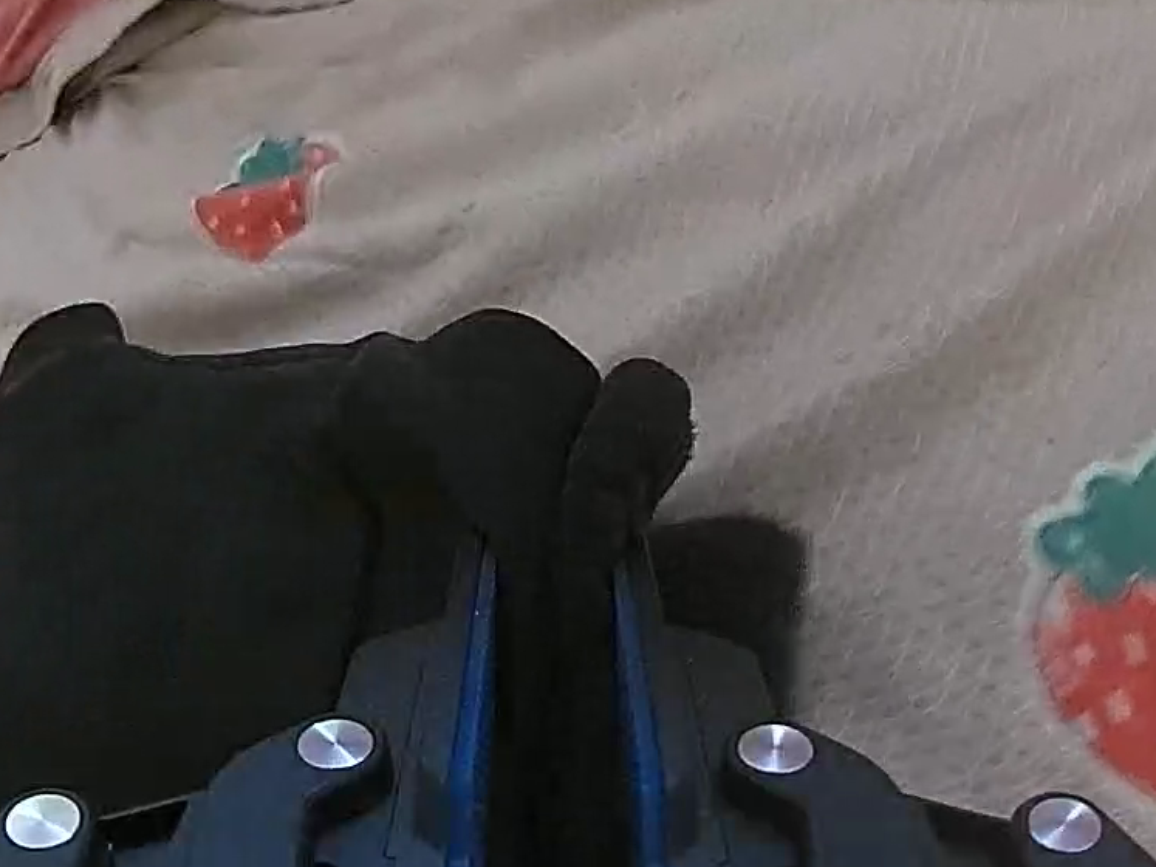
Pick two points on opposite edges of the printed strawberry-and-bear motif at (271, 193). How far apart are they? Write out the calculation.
Physical size ≈ 5.0 cm
Endpoints: (218, 245), (326, 141)
Apparent size = √((326 - 218)² + (245 - 141)²) = 150 px
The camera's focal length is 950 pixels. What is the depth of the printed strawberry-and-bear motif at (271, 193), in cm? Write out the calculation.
Depth = focal length × physical size / apparent size = 950 × 5.0 / 150 = 31.7 cm
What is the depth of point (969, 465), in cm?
16.4
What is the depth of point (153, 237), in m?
0.320
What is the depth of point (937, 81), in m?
0.225
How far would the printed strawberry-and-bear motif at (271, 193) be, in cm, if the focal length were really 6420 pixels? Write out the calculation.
Depth = focal length × physical size / apparent size = 6420 × 5.0 / 150 = 214.0 cm
